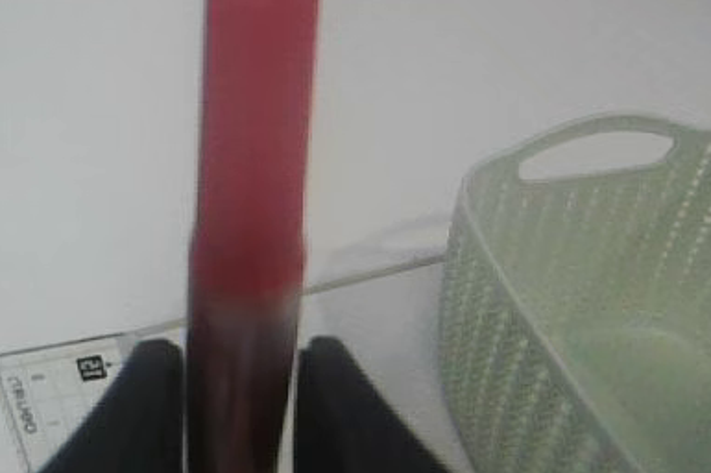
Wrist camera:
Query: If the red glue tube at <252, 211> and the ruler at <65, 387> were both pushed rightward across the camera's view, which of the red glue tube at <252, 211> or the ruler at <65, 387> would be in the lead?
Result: the red glue tube
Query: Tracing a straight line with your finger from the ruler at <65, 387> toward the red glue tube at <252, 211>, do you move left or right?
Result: right
